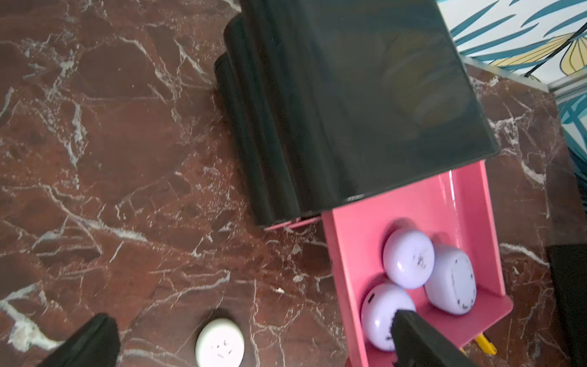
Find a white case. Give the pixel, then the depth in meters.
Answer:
(219, 347), 0.292 meters

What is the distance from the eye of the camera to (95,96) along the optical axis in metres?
0.298

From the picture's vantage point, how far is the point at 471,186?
1.007 ft

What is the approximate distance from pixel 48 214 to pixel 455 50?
1.369ft

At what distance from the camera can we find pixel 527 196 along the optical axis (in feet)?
1.949

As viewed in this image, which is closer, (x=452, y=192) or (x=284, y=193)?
(x=284, y=193)

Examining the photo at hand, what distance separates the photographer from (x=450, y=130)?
0.827 feet

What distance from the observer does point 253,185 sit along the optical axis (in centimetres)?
31.6

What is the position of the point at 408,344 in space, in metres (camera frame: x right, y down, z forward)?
(0.033, 0.044, 0.095)

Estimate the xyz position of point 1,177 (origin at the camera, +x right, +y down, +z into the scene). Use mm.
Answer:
(-287, -5, 248)

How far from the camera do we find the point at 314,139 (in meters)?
0.210

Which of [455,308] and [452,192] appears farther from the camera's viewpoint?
[452,192]

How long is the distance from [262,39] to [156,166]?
0.185m

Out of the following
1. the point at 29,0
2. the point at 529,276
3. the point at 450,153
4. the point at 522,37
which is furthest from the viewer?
the point at 522,37

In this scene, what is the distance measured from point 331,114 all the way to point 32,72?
32.7 centimetres

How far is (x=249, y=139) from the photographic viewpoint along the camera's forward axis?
0.975ft

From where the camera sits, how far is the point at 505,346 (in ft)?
1.609

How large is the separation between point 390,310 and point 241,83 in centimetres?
22.8
